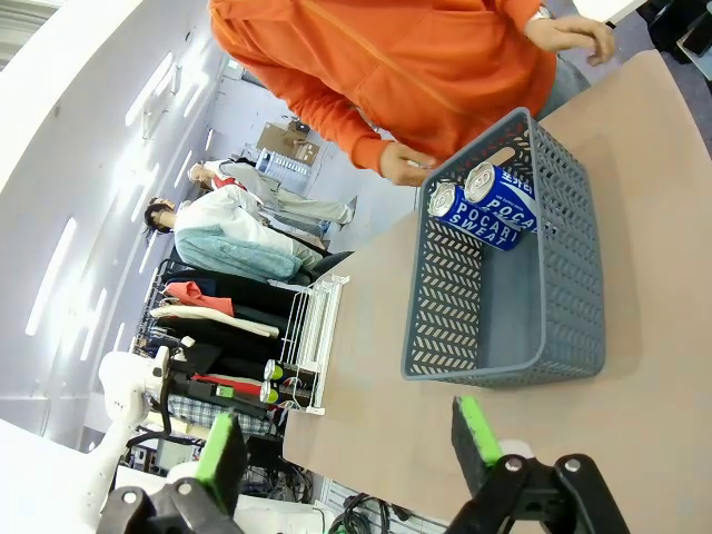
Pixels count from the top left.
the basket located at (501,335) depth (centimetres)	51.9
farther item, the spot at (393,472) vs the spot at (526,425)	spot at (393,472)
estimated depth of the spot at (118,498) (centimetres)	7.8
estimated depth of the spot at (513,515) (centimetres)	8.3
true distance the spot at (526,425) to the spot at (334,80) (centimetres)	60.2
